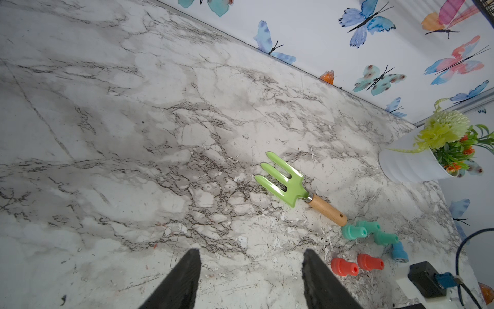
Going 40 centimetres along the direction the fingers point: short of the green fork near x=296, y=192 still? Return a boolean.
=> False
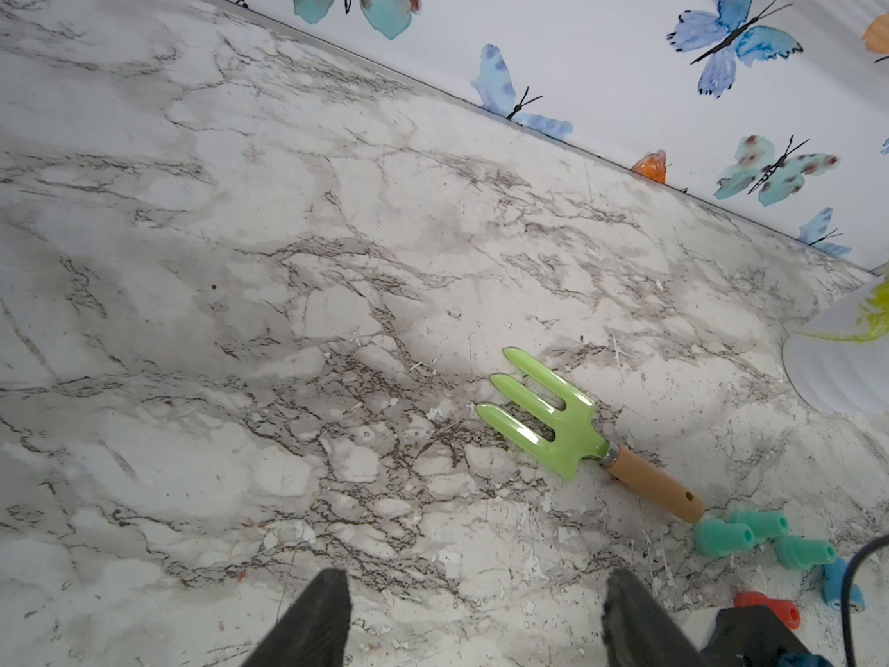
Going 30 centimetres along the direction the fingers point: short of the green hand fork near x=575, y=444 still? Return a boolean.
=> False
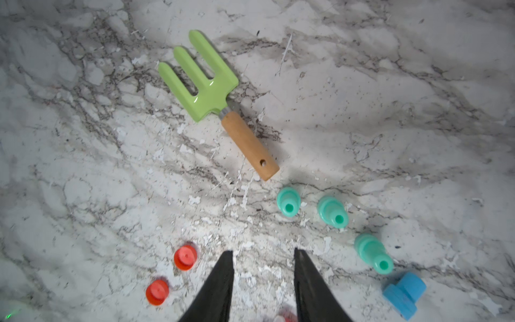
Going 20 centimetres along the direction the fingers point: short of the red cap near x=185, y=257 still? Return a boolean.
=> False
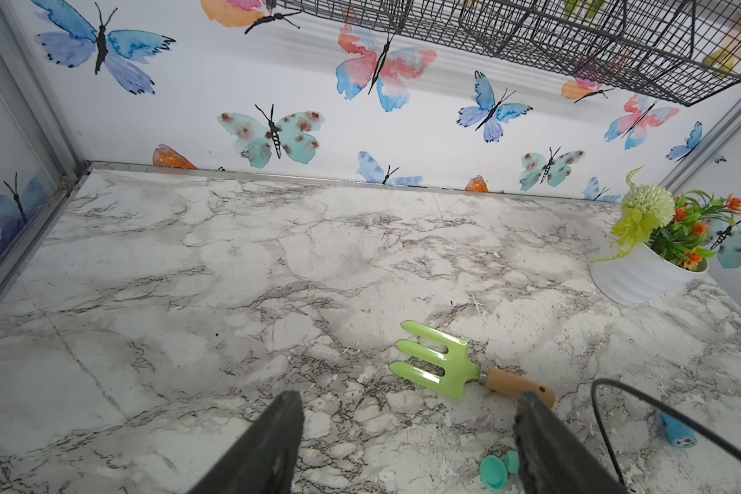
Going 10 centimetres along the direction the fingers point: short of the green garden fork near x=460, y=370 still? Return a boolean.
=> True
